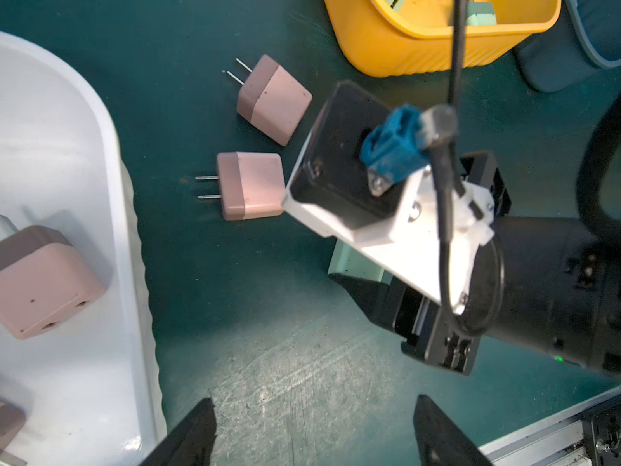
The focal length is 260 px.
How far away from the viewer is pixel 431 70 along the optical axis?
0.27 m

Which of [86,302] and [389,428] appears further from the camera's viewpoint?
[389,428]

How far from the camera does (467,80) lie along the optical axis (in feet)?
0.97

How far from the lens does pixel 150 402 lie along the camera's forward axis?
10.8 centimetres

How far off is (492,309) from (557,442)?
0.33 metres

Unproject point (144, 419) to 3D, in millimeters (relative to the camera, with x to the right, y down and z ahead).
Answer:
(-70, 74, 107)

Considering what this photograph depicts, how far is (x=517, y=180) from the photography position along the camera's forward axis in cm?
30.5

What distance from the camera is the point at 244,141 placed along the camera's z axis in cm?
21.0

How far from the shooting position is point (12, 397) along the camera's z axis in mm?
146

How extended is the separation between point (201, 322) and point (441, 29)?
0.28 metres

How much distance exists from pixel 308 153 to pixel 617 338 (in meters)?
0.12

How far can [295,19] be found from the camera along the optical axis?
0.778 feet

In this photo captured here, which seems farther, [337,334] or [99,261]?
[337,334]

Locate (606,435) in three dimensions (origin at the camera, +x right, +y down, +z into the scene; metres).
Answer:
(0.358, 0.227, 0.294)

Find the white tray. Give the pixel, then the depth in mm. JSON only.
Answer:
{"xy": [47, 140], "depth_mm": 165}

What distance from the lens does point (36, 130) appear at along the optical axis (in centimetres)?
16.0

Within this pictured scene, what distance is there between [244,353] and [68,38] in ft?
0.77
